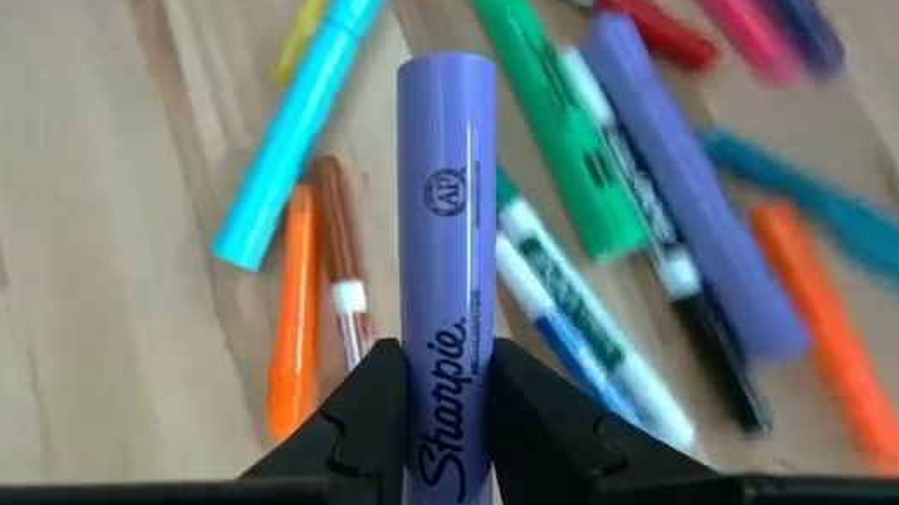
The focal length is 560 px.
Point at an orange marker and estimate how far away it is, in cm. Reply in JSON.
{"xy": [841, 358], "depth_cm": 16.3}
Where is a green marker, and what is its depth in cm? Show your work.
Pixel: (599, 203)
Endpoints: (525, 113), (575, 89)
Apparent size = sqrt((575 - 525)^2 + (113 - 89)^2) = 55 px
True size: about 1.7 cm
Distance = focal length * true size / apparent size = 560 * 1.7 / 55 = 17.3 cm
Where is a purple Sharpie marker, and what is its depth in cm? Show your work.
Pixel: (768, 326)
Endpoints: (595, 23), (785, 359)
Apparent size = sqrt((785 - 595)^2 + (359 - 23)^2) = 386 px
True size: about 11.9 cm
Distance = focal length * true size / apparent size = 560 * 11.9 / 386 = 17.3 cm
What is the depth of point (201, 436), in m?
0.200
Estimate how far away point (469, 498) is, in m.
0.090
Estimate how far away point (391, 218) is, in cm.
20.0
